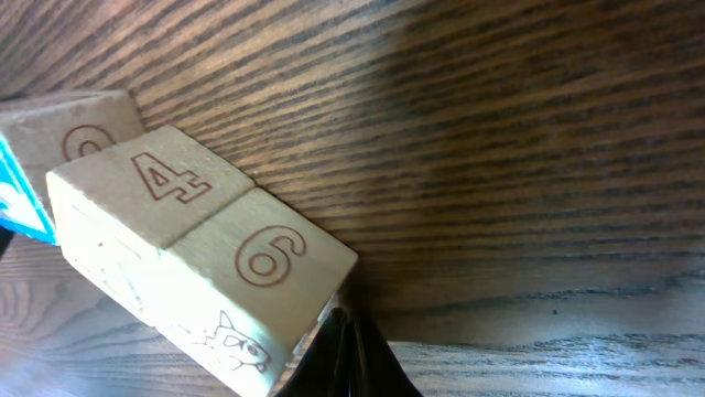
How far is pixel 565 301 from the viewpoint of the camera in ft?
0.22

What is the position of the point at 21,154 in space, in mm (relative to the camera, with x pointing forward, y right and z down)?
(78, -73, -9)

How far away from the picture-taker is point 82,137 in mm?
87

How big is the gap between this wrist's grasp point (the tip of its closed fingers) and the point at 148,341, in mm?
128

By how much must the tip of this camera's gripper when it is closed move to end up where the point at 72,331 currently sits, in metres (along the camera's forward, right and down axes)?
(0.125, -0.172, 0.048)

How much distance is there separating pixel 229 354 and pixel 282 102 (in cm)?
5.5

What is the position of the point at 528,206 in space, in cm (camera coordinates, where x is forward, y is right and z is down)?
(6.3, 3.2, 0.2)

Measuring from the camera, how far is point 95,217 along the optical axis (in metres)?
0.07

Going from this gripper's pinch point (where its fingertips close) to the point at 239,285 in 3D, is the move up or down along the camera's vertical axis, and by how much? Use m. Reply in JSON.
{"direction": "up", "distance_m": 0.018}

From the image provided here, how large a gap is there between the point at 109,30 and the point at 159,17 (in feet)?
0.06

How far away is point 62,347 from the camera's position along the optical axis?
24.7 centimetres

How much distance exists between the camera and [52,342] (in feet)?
0.82

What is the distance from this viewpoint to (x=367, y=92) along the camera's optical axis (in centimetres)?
6.6

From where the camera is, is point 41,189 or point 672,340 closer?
point 672,340

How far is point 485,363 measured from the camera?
0.276 feet

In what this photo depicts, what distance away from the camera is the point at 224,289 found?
0.223 ft

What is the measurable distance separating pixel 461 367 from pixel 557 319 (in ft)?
0.10

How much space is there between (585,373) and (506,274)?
28 mm

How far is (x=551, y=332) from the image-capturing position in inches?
2.85

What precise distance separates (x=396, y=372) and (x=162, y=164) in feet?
0.22

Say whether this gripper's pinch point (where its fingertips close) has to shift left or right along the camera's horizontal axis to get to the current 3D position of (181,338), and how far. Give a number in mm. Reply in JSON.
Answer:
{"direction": "left", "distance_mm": 39}

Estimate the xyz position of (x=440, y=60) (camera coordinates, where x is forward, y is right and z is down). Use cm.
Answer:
(5.8, 1.5, -2.2)

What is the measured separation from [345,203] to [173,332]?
0.167 ft
